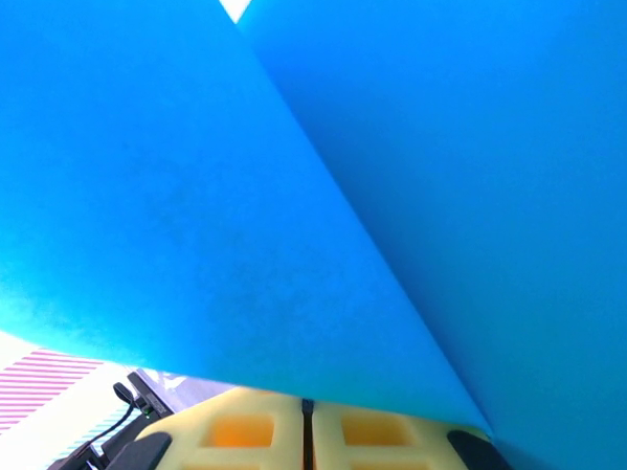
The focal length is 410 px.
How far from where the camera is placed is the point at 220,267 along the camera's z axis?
0.198ft

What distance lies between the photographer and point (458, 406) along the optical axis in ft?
0.211

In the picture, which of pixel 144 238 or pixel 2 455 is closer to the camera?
pixel 144 238

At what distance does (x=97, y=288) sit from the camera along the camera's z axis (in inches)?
2.36

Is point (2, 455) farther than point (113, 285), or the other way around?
point (2, 455)

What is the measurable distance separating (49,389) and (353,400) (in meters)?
0.740

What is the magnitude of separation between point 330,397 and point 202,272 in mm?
28

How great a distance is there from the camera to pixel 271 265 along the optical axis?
6.1cm

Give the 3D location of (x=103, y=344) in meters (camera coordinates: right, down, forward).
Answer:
(-0.033, 0.017, 0.063)

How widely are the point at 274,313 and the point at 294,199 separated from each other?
1.7 centimetres

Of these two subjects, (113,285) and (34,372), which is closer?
(113,285)

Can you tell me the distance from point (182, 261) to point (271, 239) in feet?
0.044

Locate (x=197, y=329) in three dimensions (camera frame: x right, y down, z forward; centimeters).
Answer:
(-1.8, 1.4, 6.3)

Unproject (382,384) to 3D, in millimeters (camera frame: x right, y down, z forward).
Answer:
(11, 23, 65)

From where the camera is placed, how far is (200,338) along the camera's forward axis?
63 millimetres

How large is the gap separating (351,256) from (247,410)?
33mm

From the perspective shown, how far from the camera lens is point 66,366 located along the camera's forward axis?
2.125 ft

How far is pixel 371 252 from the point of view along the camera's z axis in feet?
0.203

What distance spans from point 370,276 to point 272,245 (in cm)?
1.5

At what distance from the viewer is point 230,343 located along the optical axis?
0.063 m

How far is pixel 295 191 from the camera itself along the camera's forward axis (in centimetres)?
6.0
